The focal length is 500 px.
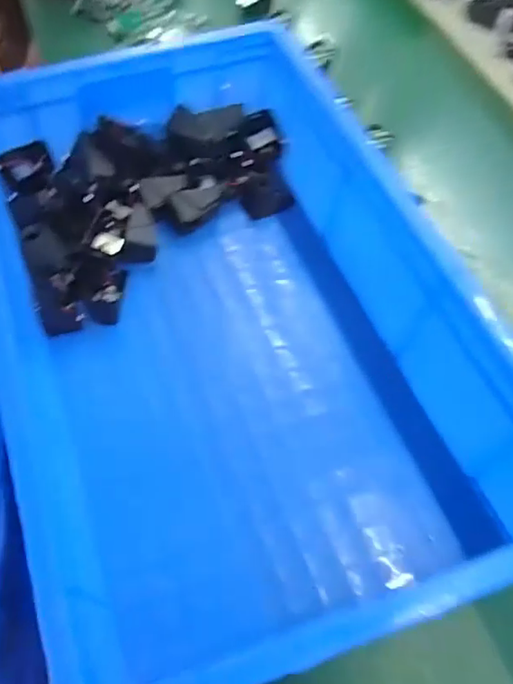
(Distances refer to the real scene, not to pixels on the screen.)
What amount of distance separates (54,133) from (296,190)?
308 millimetres

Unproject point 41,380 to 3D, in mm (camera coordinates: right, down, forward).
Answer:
(-225, 45, 497)

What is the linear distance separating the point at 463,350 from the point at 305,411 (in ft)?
0.512

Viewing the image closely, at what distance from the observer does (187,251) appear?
0.634 metres

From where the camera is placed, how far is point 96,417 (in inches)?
19.67

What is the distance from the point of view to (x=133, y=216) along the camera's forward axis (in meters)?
0.614

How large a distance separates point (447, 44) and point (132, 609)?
108.6cm

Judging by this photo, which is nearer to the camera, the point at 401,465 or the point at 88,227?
the point at 401,465

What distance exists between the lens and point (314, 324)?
1.885 feet

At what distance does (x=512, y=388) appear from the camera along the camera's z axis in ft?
1.343

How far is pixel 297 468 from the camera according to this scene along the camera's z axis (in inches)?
19.06

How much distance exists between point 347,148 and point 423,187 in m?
0.439

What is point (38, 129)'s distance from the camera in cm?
62.1

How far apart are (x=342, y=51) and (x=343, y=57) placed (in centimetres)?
1.2

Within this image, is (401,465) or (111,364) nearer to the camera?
(401,465)

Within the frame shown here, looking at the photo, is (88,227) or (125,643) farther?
(88,227)

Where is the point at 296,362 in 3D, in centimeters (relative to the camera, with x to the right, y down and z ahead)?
(3.9, 3.0, 55.1)

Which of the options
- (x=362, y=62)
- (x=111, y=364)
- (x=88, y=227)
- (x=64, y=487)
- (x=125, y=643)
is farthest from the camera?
(x=362, y=62)

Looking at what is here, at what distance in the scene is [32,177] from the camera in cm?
63.1

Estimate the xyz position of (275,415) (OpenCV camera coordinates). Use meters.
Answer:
(0.016, 0.083, 0.521)

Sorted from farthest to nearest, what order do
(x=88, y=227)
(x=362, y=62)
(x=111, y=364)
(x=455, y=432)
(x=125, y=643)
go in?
(x=362, y=62) > (x=88, y=227) > (x=111, y=364) > (x=455, y=432) > (x=125, y=643)

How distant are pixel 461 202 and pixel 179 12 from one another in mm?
590

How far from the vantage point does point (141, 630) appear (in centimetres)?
37.2
